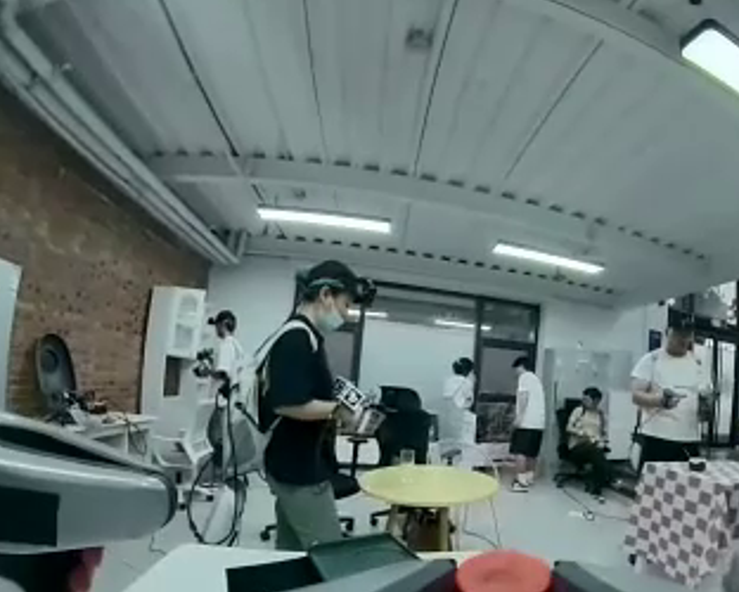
Input: Given the spot at [498, 432] and the spot at [510, 252], return the one closer to the camera. Answer in a sentence.
Output: The spot at [510, 252] is nearer.
Input: What's the spatial distance between the spot at [465, 519] and the spot at [574, 98], in metres? Tell me briefly.
Output: Estimated: 3.15 metres.
Input: is the spot at [465, 519] closer than 4 metres to the camera
Answer yes or no.
Output: Yes.
Input: Tell me the distance from the camera to the spot at [598, 377]. Report lengths in metres. Answer in a sentence.
Output: It's 4.18 metres away.
Input: Is the spot at [541, 346] nearer to the camera than the spot at [711, 531], or the other way round? Answer in a sentence.
Output: The spot at [711, 531] is closer to the camera.
Input: In this picture, how far from the camera is the spot at [574, 98], in metres? Answer in a sentence.
Output: The depth is 1.89 metres.
Input: how far apart the spot at [510, 252] and the spot at [598, 377]
Report lengths in metres. Answer in a sentence.
Output: The distance is about 2.45 metres.
